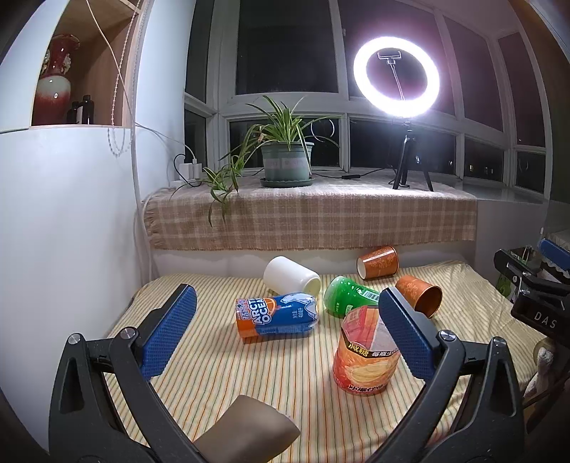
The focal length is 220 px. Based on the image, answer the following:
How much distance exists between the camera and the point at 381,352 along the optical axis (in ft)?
0.576

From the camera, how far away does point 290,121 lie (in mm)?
520

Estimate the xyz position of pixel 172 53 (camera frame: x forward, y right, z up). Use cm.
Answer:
(50.0, -38.7, 58.8)

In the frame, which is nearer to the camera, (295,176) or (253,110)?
(295,176)

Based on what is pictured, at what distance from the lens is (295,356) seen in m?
0.278

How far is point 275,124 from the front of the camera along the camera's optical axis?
0.525 m

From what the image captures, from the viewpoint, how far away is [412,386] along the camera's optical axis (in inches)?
7.64

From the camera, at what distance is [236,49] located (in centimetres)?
94.1

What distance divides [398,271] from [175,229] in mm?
556

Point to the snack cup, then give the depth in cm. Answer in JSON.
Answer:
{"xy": [364, 352], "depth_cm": 18.0}

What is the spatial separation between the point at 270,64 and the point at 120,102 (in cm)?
96.5

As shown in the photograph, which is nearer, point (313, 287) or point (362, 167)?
point (313, 287)

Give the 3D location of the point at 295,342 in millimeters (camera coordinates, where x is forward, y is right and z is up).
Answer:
(305, 15, -182)

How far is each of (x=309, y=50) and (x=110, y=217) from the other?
1286mm

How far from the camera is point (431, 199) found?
45.9cm

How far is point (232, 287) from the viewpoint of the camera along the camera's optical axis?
0.464 m

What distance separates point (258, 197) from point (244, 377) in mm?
351

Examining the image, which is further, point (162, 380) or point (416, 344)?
point (162, 380)
